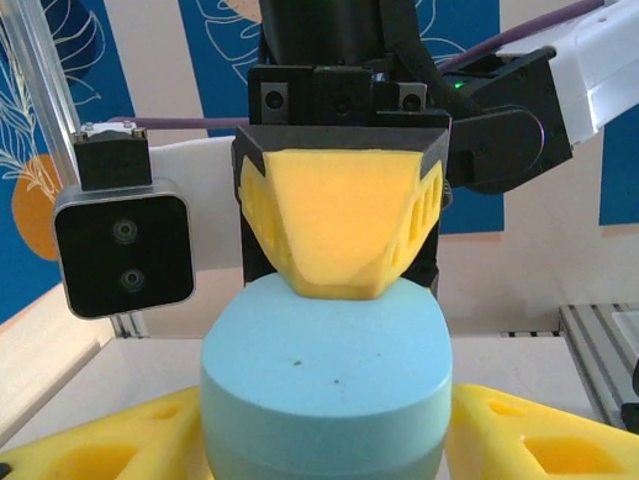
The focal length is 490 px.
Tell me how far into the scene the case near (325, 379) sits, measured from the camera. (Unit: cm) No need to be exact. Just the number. 7
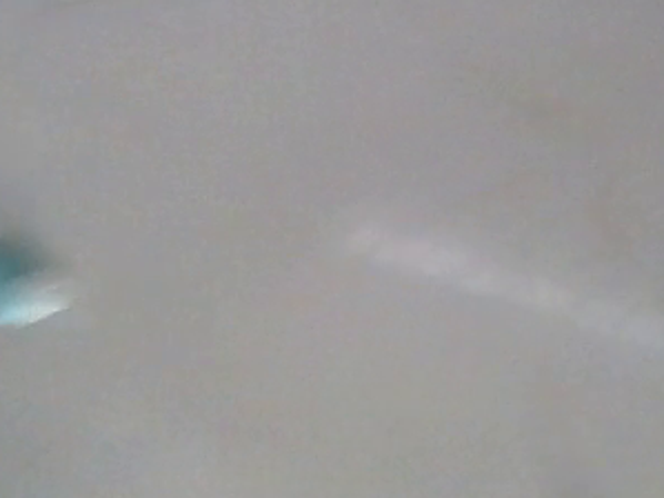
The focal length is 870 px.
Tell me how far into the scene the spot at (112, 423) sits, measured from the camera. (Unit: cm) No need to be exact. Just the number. 24
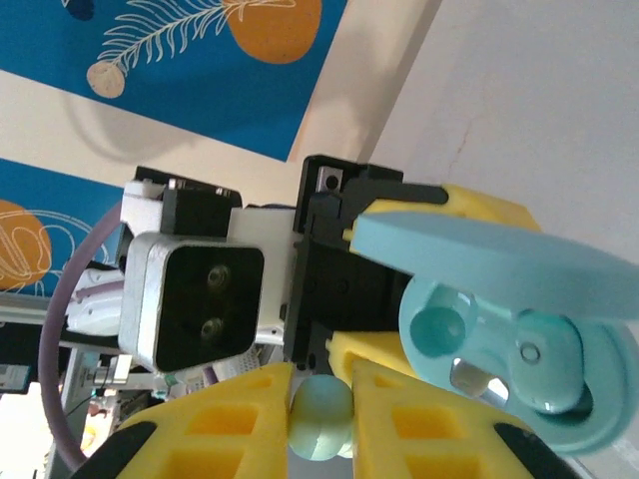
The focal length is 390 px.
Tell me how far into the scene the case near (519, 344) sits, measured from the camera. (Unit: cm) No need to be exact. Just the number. 8
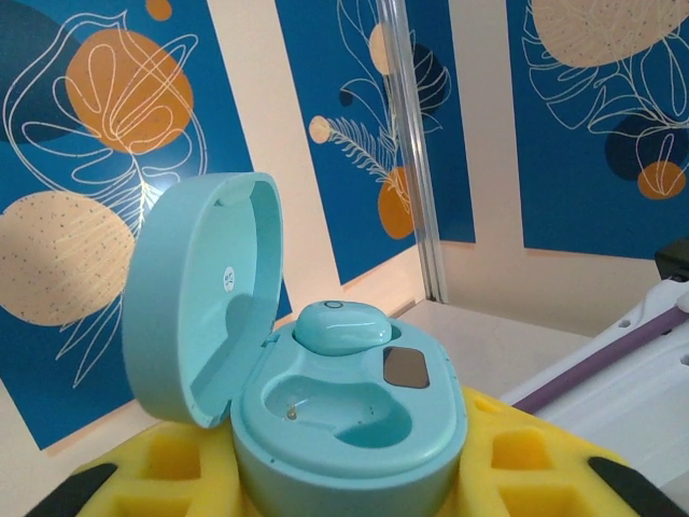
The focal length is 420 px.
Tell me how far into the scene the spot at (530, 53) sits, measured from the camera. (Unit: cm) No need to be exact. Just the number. 72
